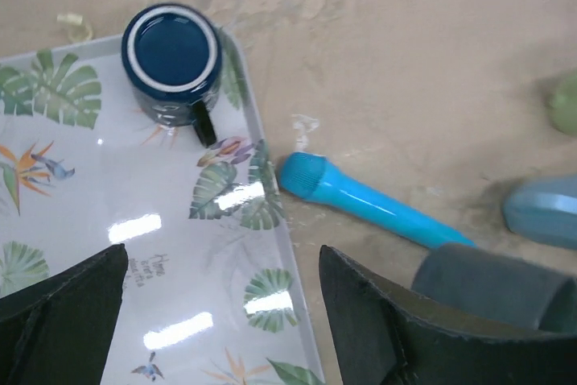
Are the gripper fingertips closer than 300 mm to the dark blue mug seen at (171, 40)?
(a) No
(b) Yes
b
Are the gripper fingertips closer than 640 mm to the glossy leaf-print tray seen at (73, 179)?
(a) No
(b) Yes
b
